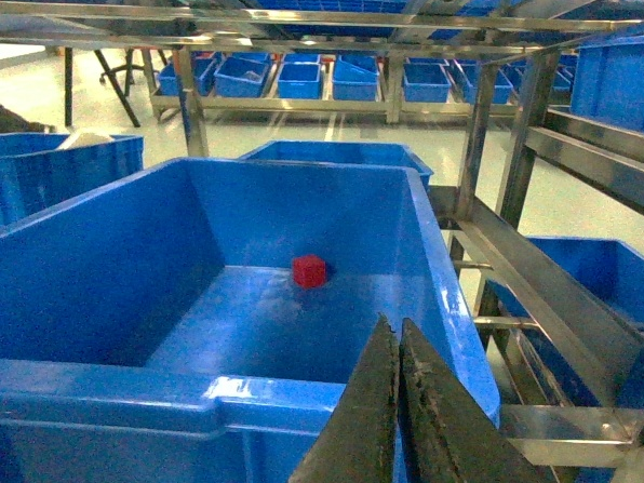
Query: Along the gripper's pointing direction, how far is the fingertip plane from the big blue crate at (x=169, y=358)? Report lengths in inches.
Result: 10.0 in
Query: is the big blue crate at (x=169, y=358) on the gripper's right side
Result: no
